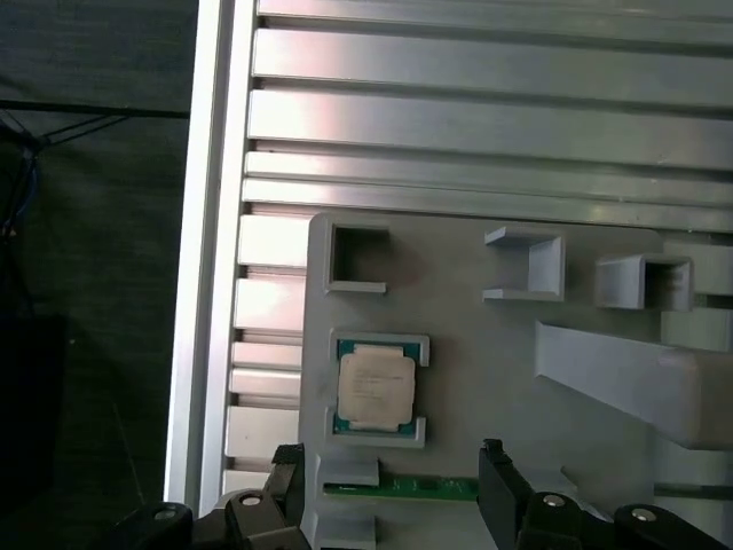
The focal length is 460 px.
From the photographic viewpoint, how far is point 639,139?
0.285m

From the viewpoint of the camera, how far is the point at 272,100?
28.7cm

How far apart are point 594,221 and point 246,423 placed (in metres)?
0.251

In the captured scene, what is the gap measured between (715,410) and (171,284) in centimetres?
116.7

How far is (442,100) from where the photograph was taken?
28.9 cm

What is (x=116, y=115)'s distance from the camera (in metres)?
1.044

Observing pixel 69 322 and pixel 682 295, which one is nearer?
pixel 682 295

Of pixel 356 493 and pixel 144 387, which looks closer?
pixel 356 493

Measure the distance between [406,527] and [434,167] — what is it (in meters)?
0.221

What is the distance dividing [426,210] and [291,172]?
0.088 m

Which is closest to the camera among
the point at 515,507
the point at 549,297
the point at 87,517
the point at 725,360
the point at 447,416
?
the point at 515,507

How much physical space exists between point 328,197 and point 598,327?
18.4 cm

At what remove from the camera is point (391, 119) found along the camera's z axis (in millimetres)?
286

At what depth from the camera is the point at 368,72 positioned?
0.287 metres

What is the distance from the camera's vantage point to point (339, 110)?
28.6 cm

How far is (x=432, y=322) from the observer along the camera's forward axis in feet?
0.904

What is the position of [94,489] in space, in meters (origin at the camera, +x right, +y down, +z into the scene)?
(-0.672, 0.523, 1.119)

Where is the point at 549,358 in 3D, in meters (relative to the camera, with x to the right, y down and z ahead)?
(0.106, 0.045, 0.260)

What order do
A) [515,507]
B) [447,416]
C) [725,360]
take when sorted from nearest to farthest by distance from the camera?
[515,507] → [725,360] → [447,416]

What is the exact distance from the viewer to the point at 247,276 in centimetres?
28.9

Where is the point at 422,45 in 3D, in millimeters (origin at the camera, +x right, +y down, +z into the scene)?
(37, -149, 287)

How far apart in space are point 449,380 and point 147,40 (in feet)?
4.251

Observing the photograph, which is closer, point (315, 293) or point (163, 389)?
point (315, 293)
